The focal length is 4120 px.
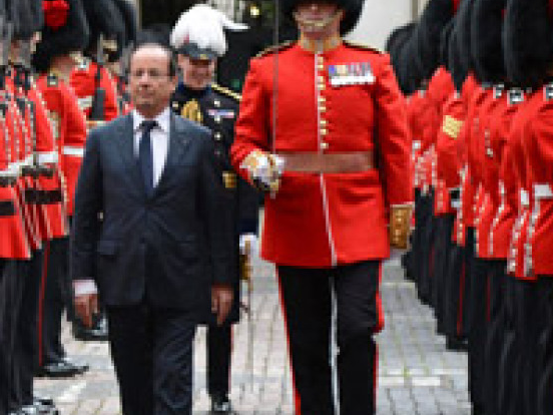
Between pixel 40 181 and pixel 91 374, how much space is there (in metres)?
3.56

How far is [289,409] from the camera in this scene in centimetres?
1848

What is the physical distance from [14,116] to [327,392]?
85.2 inches

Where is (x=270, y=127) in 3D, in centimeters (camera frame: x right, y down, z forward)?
(-2, -27, 1404)

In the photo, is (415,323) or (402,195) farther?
(415,323)

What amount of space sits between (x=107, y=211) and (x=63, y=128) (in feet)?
21.0

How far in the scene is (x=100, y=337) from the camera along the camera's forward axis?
2367 centimetres

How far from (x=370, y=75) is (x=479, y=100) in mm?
3507

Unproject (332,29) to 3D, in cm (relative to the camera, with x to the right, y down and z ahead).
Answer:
(19, -61, 1423)

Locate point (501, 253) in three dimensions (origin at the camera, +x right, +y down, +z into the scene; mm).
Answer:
(840, 170, 15400)

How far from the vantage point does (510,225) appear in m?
15.1

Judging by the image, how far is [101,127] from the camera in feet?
46.1

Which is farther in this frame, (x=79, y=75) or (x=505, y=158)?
(x=79, y=75)

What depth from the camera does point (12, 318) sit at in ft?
52.6

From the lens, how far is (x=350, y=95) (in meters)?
13.9

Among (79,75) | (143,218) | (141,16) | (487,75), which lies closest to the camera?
(143,218)

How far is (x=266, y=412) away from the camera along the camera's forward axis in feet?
59.9

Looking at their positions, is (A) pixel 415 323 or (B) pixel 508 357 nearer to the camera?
(B) pixel 508 357

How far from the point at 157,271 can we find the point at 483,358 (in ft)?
11.7

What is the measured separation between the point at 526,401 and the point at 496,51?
2.66 metres

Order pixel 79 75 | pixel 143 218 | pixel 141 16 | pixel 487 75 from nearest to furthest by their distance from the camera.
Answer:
pixel 143 218 → pixel 487 75 → pixel 79 75 → pixel 141 16

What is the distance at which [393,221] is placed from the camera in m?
13.9

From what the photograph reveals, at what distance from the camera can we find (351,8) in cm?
1450
